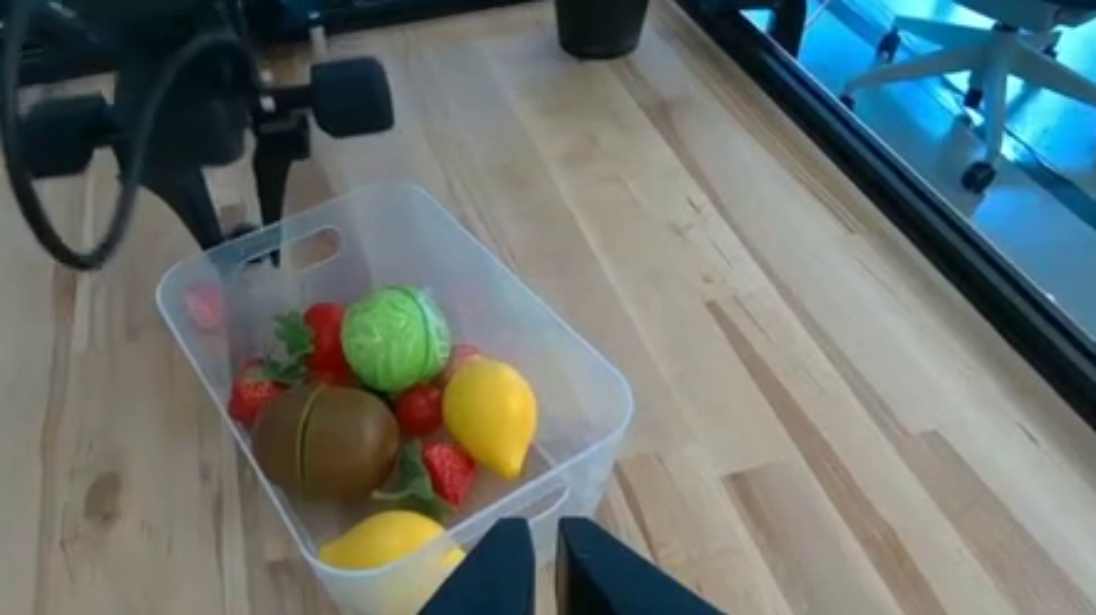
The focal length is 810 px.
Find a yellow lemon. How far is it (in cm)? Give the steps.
Position in the image: (489, 412)
Edge pixels: (473, 461), (506, 362)
Apparent size = sqrt((506 - 473)**2 + (461 - 362)**2) = 104 px
True size ~ 4.3 cm
Depth = focal length * true size / apparent size = 810 * 4.3 / 104 = 33.5 cm
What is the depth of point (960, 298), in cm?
45.5
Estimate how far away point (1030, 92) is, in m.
2.121
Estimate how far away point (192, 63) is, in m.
0.352
